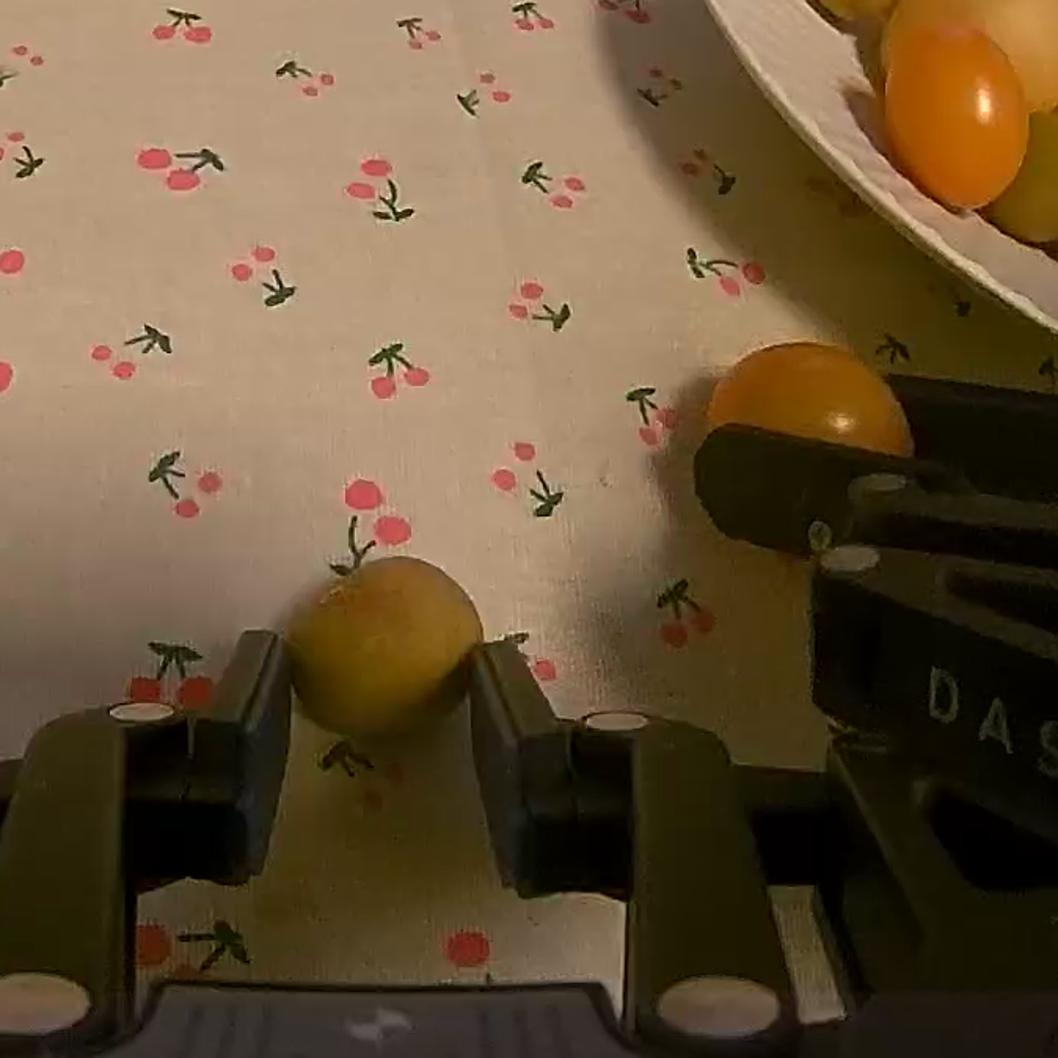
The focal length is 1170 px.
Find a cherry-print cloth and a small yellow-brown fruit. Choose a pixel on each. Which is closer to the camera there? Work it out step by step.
Cherry-print cloth: pixel (129, 200), depth: about 22.8 cm
Small yellow-brown fruit: pixel (385, 645), depth: about 15.5 cm
Comparison: 15.5 < 22.8
Answer: small yellow-brown fruit
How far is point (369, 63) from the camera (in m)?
0.258
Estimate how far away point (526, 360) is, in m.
0.216
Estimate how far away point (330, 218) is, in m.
0.230
